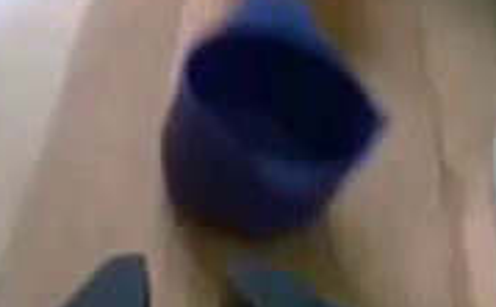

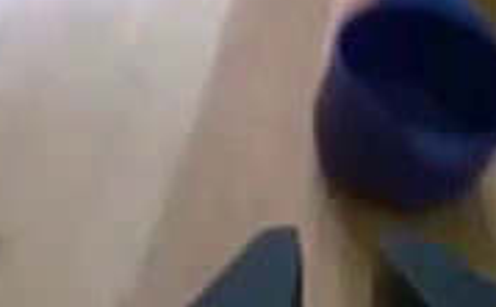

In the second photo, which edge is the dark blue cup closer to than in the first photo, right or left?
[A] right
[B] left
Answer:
A
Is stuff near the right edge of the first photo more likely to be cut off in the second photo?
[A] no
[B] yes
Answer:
B
